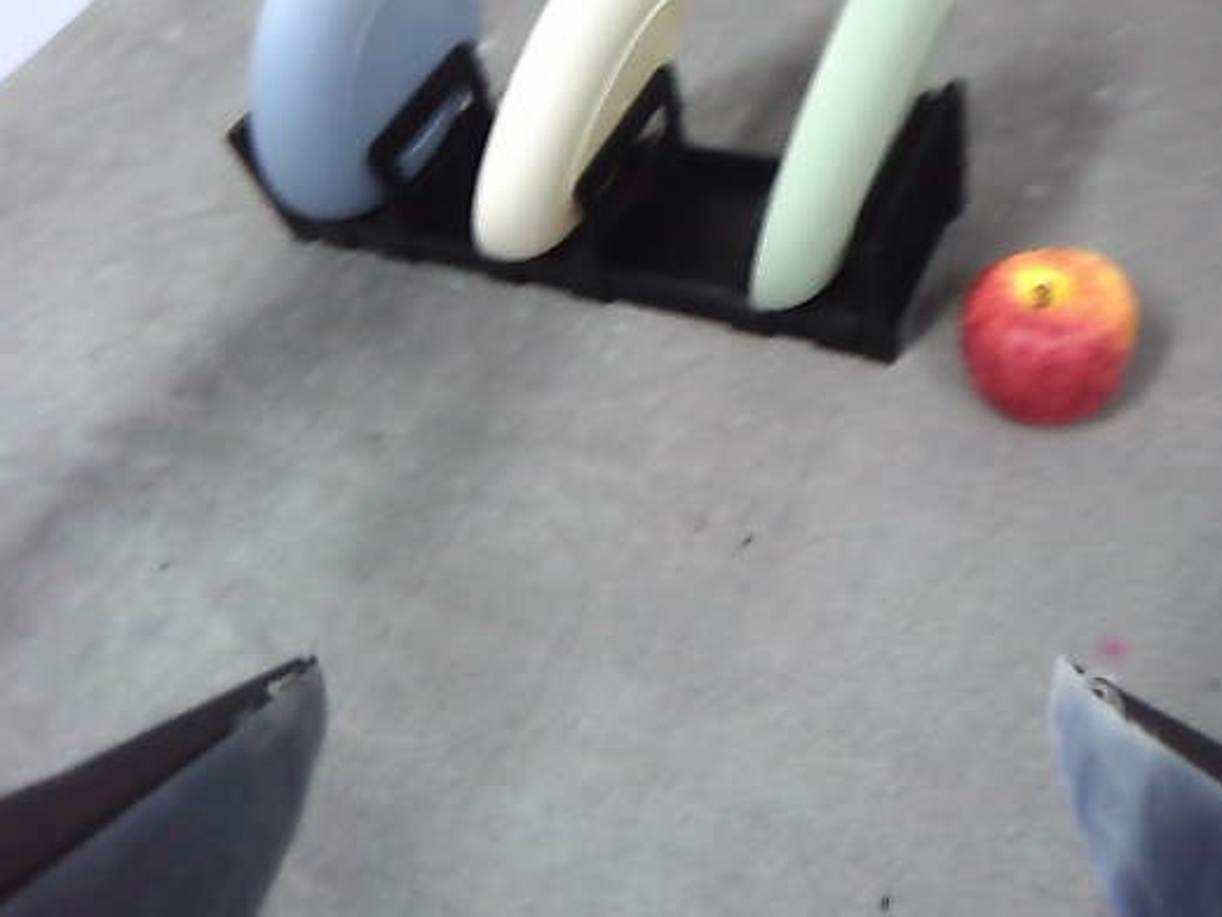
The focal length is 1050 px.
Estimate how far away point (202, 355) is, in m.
0.625
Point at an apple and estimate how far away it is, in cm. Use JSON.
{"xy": [1051, 310], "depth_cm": 43.4}
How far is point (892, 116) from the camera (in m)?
0.415
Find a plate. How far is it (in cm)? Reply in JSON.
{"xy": [369, 5], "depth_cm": 50.8}
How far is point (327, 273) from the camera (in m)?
0.644
